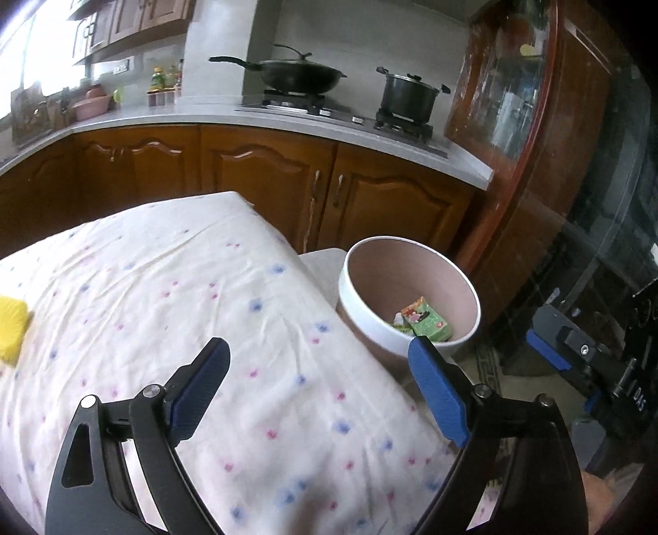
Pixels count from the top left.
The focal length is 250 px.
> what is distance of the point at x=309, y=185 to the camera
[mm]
Roughly 753 mm.
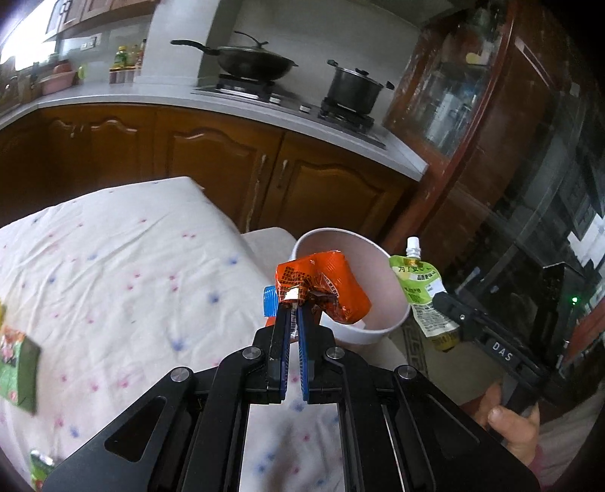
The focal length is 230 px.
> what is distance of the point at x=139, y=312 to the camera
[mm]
Roughly 214 mm.
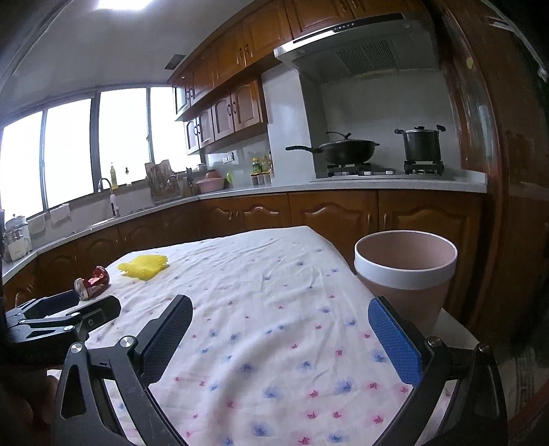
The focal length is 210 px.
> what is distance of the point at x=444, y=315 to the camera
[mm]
Roughly 409 mm.
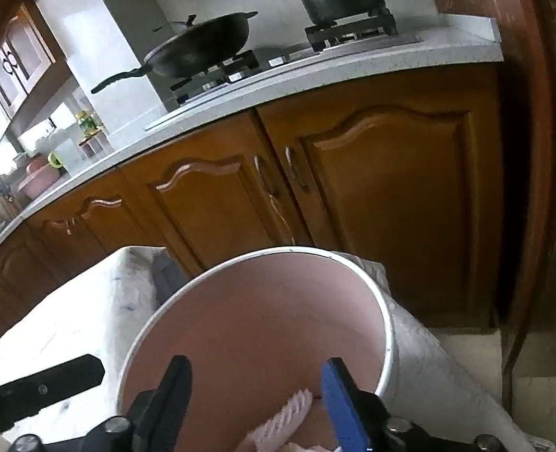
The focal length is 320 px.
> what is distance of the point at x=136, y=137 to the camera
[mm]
Roughly 830 mm.
